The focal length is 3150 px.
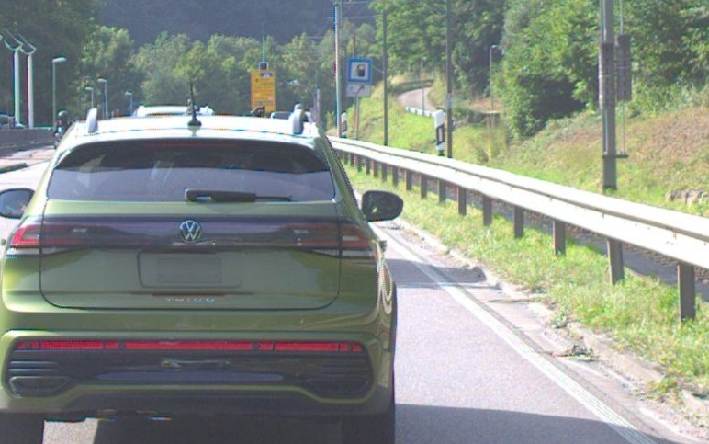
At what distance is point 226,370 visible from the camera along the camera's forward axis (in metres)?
12.1

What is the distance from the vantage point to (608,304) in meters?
22.7

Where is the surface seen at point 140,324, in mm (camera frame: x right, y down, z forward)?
(-832, 397, 12188)

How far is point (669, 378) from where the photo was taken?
18.1 metres

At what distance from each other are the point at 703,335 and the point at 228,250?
7760mm

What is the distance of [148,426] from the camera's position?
12.3 meters

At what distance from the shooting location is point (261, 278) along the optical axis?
40.4ft

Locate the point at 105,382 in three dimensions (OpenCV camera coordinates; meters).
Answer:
(-0.97, 0.62, 12.19)

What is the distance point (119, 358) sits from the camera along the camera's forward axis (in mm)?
12175

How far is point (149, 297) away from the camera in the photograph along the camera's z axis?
12.2 m

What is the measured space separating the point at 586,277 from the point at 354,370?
47.3ft

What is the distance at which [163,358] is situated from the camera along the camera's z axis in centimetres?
1219

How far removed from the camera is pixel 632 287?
2464 cm

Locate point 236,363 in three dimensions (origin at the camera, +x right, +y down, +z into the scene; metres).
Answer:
(-0.46, 0.54, 12.19)

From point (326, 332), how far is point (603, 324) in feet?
31.6

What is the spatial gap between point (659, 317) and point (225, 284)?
31.2 feet
